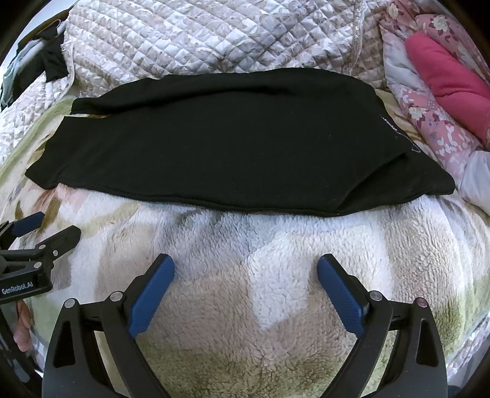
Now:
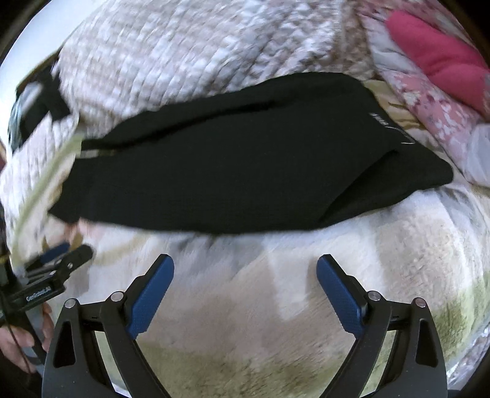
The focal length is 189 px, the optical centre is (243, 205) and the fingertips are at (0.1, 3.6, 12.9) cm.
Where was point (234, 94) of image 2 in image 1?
[242, 75]
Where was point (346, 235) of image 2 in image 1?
[359, 227]
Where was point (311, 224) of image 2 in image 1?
[330, 210]
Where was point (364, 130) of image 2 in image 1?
[376, 131]
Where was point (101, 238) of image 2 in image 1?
[82, 204]
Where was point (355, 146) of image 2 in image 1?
[369, 143]
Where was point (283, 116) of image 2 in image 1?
[295, 102]
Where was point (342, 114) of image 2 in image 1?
[355, 112]
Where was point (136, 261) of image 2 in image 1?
[122, 234]
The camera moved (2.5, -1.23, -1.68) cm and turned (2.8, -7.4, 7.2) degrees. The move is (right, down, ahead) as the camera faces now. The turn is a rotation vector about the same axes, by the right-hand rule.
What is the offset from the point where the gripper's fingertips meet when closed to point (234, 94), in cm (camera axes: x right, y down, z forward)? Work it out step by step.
In image 1: (242, 75)
Lens distortion: too large to triangulate
Depth by eye ≈ 27.4 cm
Right of the camera ≈ -1.6 cm
Down from the camera ≈ -18.3 cm
Offset = (right, down, depth) - fingertips = (-1.6, -18.3, 27.4) - (0.1, 3.6, 12.9) = (-1.7, -21.9, 14.5) cm
Between the fingers? no
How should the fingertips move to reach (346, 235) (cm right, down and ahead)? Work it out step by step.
In image 1: (359, 227)
Lens distortion: too large to triangulate
Depth by eye ≈ 12.1 cm
Right of the camera ≈ 7.5 cm
Down from the camera ≈ 2.2 cm
Offset = (right, down, depth) - fingertips = (7.5, 2.2, 12.1) - (0.1, 3.6, 12.9) = (7.4, -1.4, -0.8) cm
Between the fingers? no
